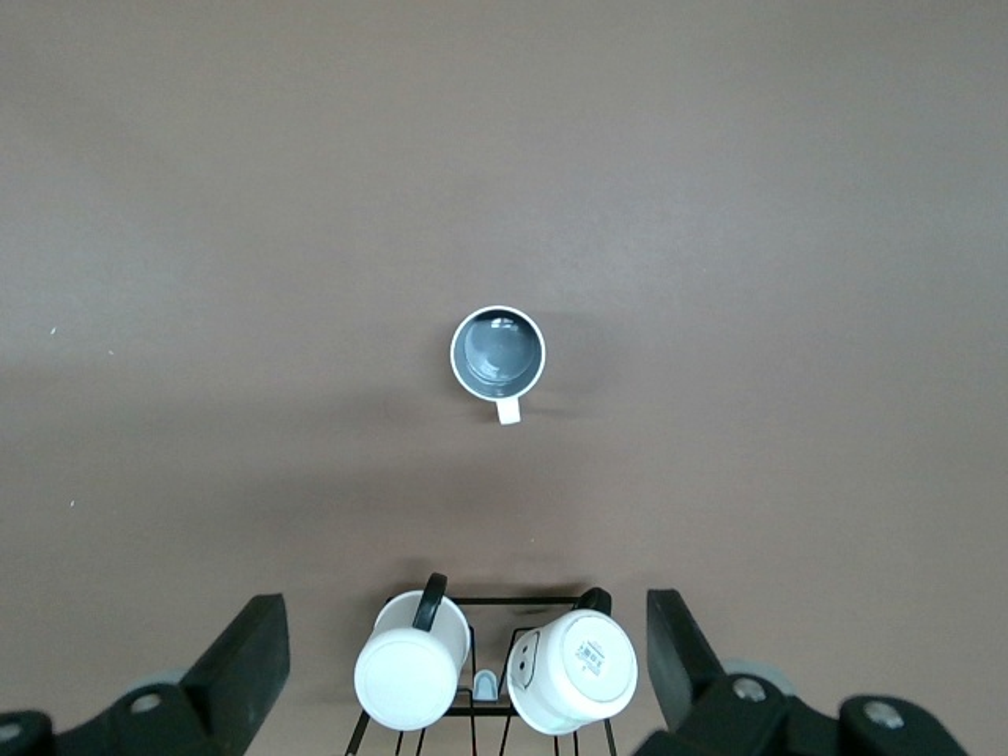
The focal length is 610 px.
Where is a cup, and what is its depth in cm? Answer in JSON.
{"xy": [498, 345], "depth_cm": 60.9}
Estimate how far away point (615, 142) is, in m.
0.591
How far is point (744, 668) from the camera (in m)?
0.647
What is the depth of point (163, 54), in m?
0.591
